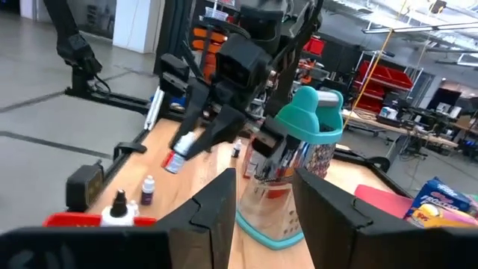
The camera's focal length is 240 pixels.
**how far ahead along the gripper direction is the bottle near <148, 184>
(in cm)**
22.9

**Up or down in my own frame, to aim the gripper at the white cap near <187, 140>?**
down

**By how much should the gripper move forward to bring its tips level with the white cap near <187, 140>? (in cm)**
15.2

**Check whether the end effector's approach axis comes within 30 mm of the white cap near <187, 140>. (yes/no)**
No.

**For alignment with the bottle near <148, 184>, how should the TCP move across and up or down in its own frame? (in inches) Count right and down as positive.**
[-6.1, 5.8]

